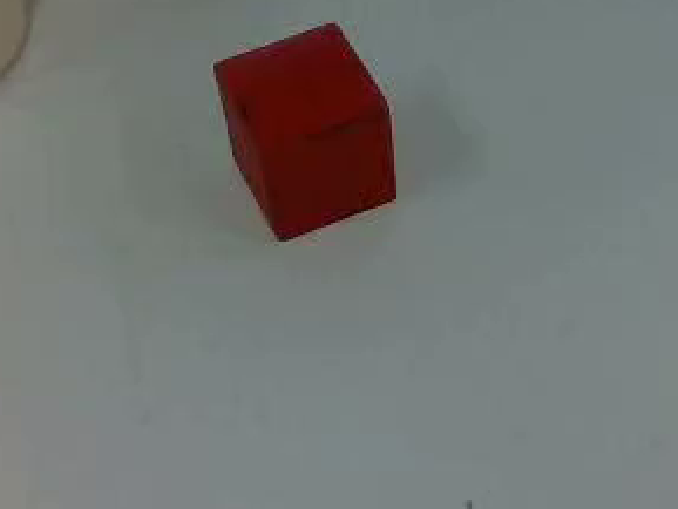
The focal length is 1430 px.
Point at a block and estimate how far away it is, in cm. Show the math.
Pixel: (306, 106)
Endpoints: (281, 43), (341, 218)
Apparent span = sqrt((341 - 281)^2 + (218 - 43)^2) = 185 px
Real span ≈ 6.6 cm
Depth = focal length * real span / apparent span = 1430 * 6.6 / 185 = 51.0 cm
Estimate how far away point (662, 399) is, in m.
0.462
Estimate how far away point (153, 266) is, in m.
0.512
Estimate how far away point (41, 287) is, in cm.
50.8
